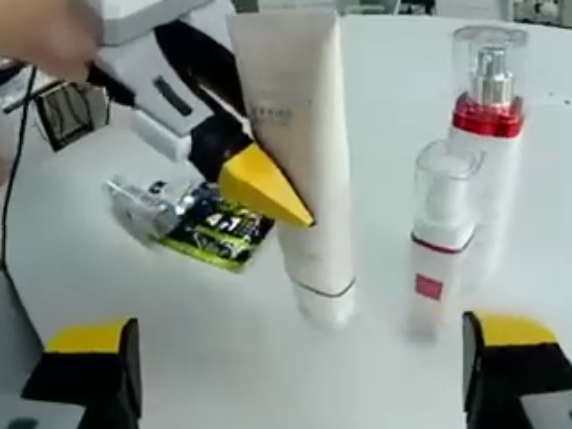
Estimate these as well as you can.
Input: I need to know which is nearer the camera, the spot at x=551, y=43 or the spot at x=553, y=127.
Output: spot at x=553, y=127
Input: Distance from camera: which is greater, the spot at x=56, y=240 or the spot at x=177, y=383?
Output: spot at x=56, y=240
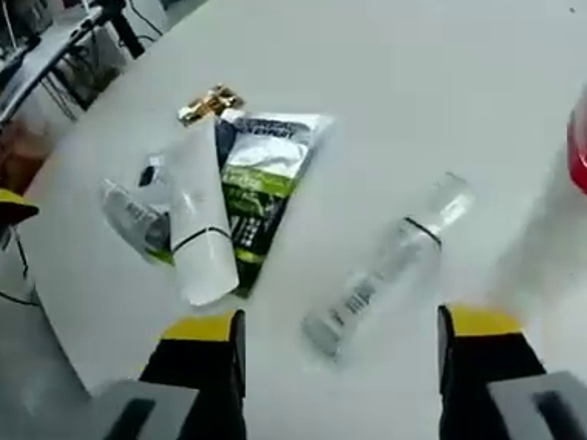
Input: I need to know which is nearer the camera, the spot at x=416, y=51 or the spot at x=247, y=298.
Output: spot at x=247, y=298
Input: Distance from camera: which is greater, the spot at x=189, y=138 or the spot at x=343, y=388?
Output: spot at x=189, y=138
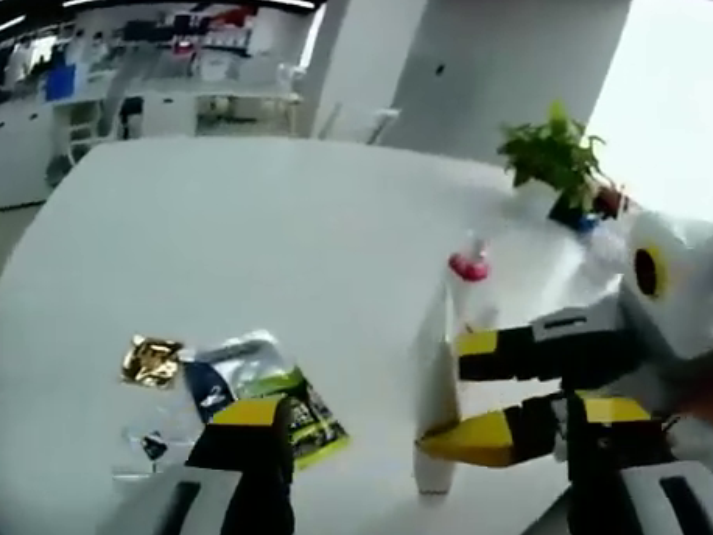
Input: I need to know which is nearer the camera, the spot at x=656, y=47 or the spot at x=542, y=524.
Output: spot at x=542, y=524
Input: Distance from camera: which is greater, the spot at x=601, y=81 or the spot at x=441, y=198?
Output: spot at x=601, y=81
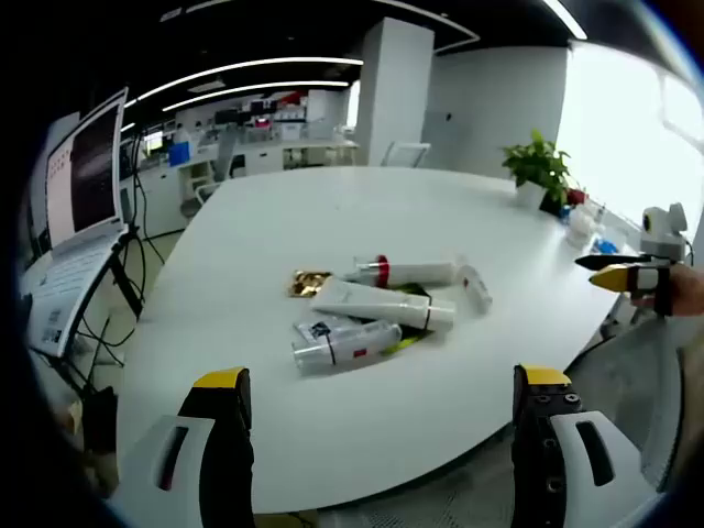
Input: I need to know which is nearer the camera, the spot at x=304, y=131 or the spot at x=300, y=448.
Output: spot at x=300, y=448
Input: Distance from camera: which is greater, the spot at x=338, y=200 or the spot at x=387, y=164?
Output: spot at x=387, y=164
